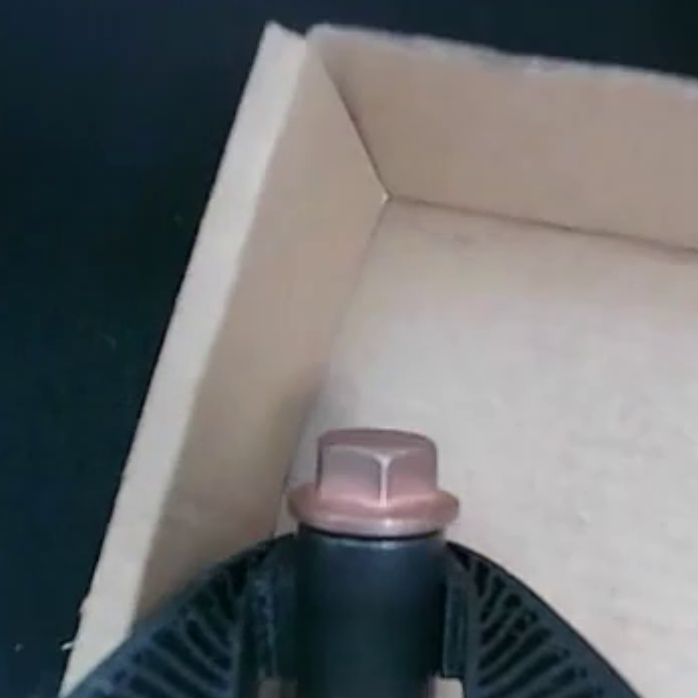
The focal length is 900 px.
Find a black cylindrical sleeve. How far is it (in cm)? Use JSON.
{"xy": [367, 694], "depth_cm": 11.6}
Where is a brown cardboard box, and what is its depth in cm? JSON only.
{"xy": [656, 145], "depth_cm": 12.2}
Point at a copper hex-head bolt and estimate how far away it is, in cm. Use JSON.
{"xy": [375, 481], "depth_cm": 11.4}
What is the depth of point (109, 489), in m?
0.151
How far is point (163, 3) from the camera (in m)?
0.174
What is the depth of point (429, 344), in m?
0.147
